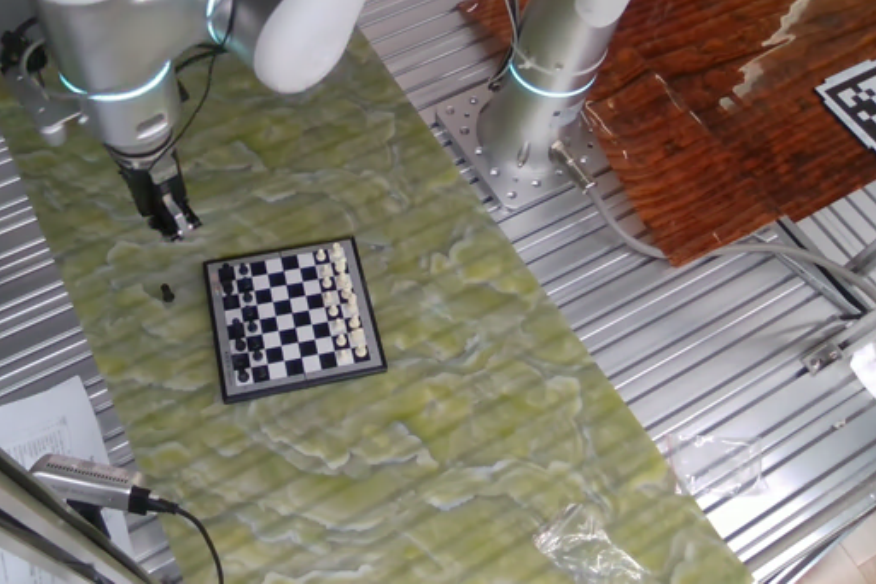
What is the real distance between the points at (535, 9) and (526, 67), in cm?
8.6
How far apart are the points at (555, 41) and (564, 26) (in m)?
0.03
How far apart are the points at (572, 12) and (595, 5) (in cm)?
3.0
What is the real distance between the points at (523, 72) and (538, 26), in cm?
8.3
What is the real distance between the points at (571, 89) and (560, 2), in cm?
14.9
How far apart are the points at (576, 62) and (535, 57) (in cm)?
5.3
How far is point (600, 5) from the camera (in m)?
0.94
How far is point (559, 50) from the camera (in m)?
1.01
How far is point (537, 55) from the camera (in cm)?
103.7
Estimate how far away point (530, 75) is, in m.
1.07
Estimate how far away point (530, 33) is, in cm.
102.5
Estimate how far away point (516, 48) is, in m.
1.07
